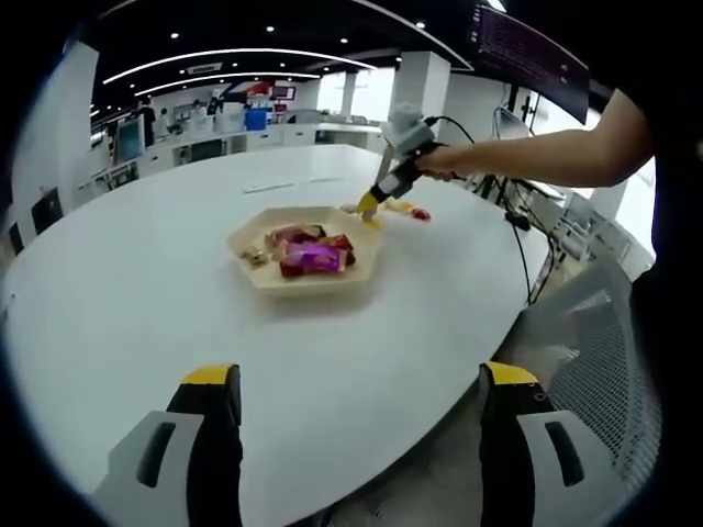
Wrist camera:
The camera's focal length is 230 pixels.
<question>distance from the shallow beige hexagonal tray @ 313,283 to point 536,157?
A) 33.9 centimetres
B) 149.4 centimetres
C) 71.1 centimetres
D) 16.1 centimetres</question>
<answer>A</answer>
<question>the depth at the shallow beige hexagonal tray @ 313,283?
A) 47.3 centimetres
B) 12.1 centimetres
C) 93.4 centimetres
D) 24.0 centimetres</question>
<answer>D</answer>
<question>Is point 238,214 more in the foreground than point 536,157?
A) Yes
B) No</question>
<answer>B</answer>
